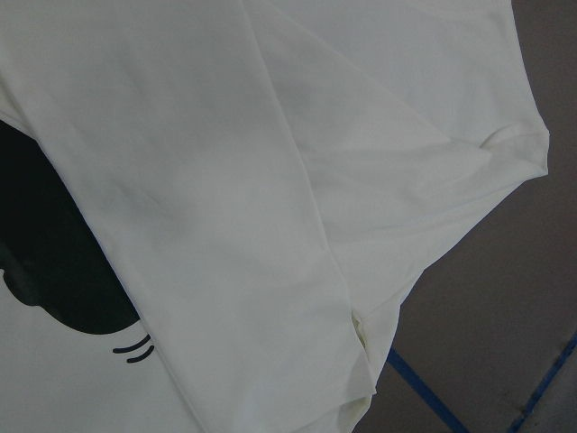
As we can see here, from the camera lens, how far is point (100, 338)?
0.238 meters

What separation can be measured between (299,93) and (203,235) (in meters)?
0.111

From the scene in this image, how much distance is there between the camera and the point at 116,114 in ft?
0.767

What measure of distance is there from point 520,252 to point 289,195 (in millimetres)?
220

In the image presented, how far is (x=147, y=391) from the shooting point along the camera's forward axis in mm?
249

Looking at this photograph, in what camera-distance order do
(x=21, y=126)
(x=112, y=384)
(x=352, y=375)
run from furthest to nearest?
(x=352, y=375) → (x=112, y=384) → (x=21, y=126)

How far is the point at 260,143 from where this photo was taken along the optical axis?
0.266 metres

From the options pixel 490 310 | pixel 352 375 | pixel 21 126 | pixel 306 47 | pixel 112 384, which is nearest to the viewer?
pixel 21 126

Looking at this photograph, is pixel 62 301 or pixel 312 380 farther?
pixel 312 380

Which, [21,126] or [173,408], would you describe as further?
[173,408]

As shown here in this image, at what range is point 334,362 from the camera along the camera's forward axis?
0.979 feet

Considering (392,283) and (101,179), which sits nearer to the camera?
(101,179)

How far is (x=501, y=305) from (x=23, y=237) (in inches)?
13.91

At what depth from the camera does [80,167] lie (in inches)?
8.98

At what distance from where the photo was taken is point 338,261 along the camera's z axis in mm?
294

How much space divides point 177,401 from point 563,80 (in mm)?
402

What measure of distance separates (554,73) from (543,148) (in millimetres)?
66

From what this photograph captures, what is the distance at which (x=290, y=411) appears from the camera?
288 mm

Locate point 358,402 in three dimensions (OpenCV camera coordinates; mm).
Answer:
(51, 135, 309)

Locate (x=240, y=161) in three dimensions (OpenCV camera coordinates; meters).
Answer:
(-0.030, -0.036, 0.262)

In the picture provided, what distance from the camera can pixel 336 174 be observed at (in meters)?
0.289

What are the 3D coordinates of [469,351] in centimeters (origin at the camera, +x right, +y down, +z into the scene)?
(14.9, 10.9, 34.6)

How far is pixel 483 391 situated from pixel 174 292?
27.6 centimetres
